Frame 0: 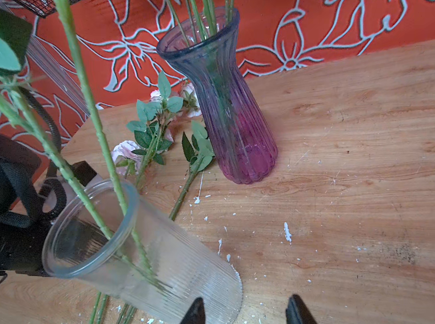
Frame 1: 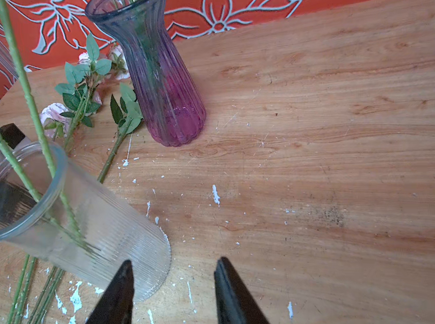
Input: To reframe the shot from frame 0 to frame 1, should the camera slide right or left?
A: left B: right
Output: B
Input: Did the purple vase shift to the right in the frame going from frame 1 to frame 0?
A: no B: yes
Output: B
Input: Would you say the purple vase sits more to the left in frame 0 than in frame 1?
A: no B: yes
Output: A
